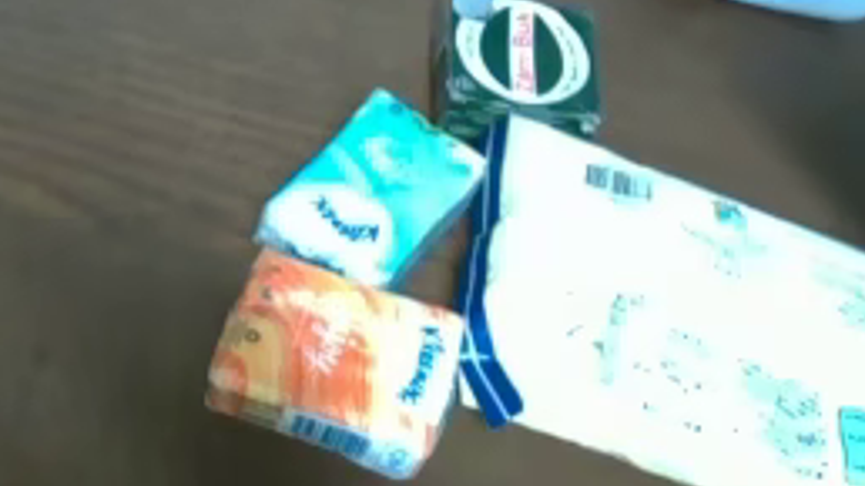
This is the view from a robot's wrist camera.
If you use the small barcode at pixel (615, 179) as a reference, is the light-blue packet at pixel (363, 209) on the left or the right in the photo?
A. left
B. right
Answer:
A
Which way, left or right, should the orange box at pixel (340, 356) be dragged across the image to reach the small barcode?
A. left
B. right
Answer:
B
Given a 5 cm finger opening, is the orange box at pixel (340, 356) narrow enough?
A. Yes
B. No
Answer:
B
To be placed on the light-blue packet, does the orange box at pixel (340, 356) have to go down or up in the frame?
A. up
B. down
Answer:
A
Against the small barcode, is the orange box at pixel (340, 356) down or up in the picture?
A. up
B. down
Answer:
B
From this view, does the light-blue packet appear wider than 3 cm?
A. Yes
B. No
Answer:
A
